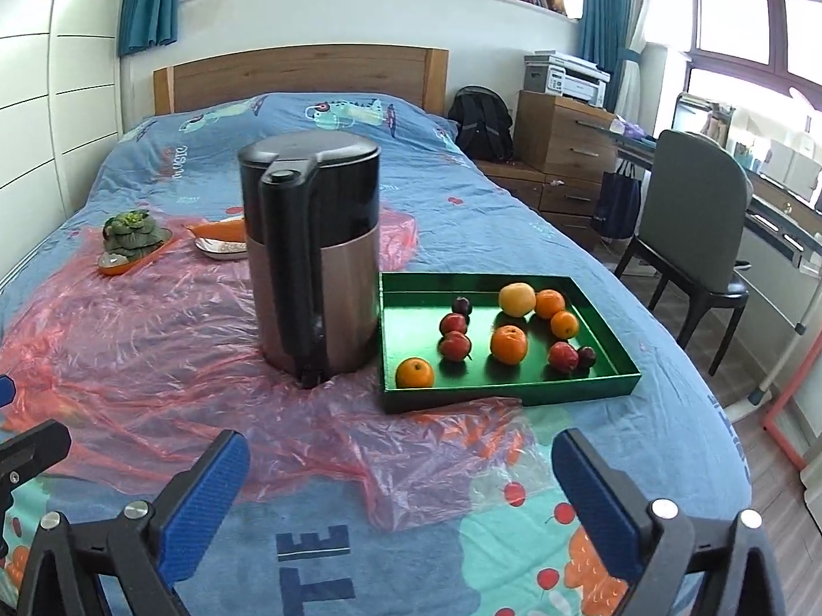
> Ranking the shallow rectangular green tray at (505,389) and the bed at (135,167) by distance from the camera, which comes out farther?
The bed
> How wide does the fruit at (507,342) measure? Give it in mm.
Approx. 43 millimetres
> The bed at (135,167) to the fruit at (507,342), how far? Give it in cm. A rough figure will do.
Approx. 140 centimetres
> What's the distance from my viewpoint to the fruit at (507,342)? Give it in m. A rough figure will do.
Approx. 0.39 metres
